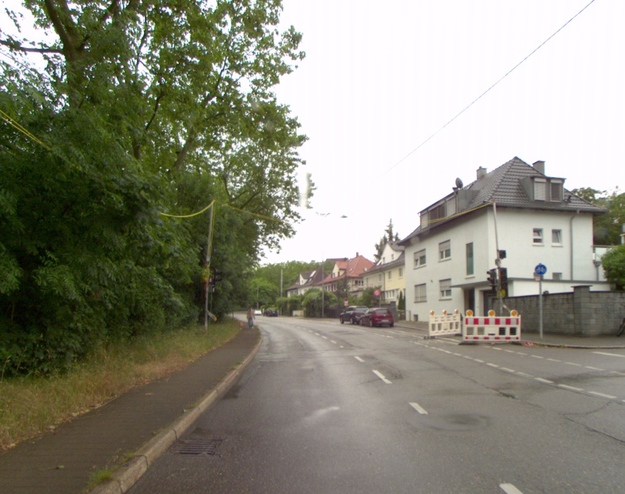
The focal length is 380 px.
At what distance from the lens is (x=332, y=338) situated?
63.1ft

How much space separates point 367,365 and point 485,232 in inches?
690

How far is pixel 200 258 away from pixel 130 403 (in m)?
10.1

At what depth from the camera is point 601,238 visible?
67.8 meters

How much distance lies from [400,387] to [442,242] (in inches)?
943

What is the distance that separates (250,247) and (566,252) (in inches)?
890

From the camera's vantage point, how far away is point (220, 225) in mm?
17319

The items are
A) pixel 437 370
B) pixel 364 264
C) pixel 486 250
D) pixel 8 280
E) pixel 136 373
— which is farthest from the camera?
pixel 364 264

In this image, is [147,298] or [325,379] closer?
[325,379]

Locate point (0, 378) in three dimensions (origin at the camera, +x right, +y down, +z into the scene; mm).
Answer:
(-5077, 2152, 6054)

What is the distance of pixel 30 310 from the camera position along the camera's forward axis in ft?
22.6

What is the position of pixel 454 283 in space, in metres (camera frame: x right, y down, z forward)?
(10.45, 2.69, 27.46)

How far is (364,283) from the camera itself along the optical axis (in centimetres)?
6060

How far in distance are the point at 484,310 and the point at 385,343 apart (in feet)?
34.6

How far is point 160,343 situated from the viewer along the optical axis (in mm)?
10810

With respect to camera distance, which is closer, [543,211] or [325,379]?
[325,379]

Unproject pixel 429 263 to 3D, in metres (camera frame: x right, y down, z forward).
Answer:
(9.76, 1.42, 31.48)

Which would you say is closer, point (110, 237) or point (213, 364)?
point (110, 237)

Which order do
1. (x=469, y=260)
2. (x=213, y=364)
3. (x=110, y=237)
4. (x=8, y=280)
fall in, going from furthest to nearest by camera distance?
1. (x=469, y=260)
2. (x=213, y=364)
3. (x=110, y=237)
4. (x=8, y=280)

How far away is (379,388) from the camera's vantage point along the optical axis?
23.8ft

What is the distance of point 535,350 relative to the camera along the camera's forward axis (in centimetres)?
1246

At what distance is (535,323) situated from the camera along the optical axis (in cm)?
1613

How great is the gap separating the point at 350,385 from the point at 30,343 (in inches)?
235
